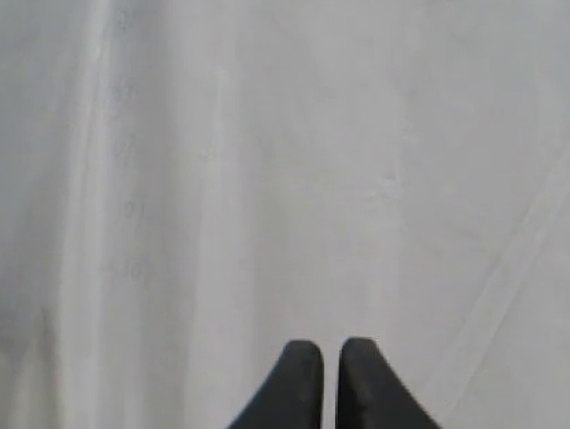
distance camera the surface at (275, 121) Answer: ~29.2 inches
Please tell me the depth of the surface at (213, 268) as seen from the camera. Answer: ~30.3 inches
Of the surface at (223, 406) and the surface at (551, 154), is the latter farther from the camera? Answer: no
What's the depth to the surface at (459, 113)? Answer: ~26.7 inches
